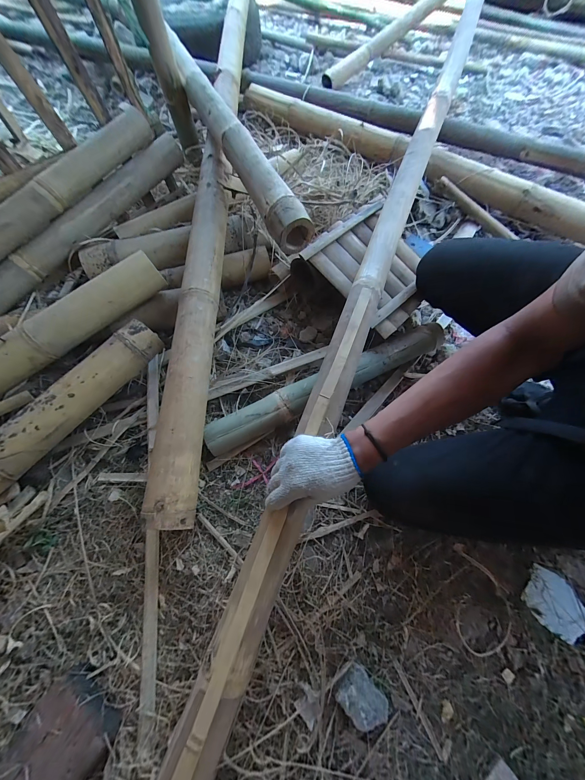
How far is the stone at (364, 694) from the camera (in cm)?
42.6
